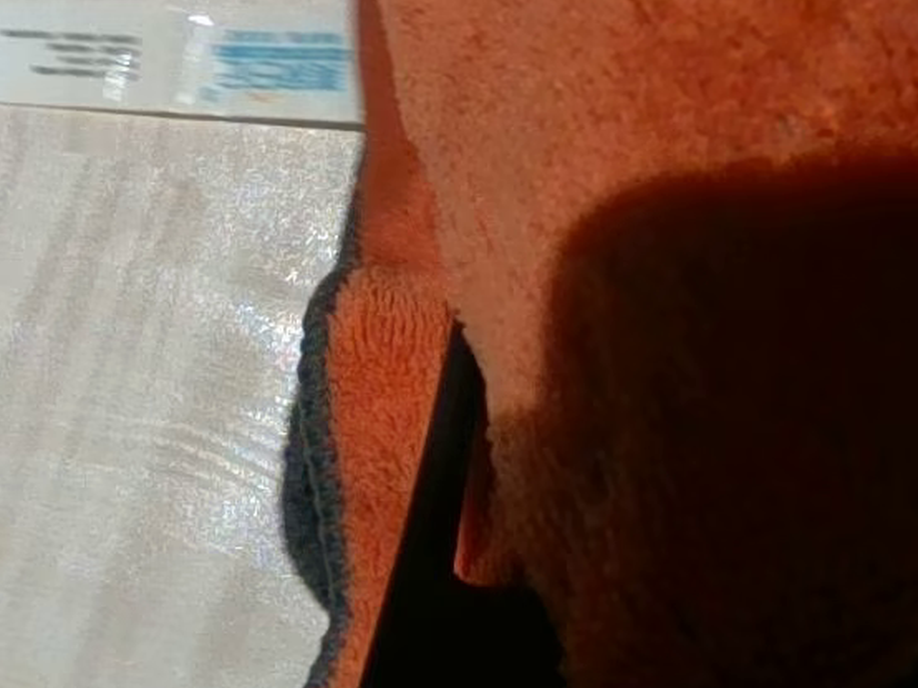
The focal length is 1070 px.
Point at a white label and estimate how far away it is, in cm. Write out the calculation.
Position in the image: (140, 60)
Edges: (140, 113), (147, 7)
Apparent span = √((147 − 140)² + (113 − 7)²) = 106 px
Real span ≈ 2.1 cm
Depth = focal length × real span / apparent span = 1070 × 2.1 / 106 = 21.2 cm
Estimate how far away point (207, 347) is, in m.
0.193
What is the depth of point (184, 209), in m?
0.196
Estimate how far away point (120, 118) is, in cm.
19.8
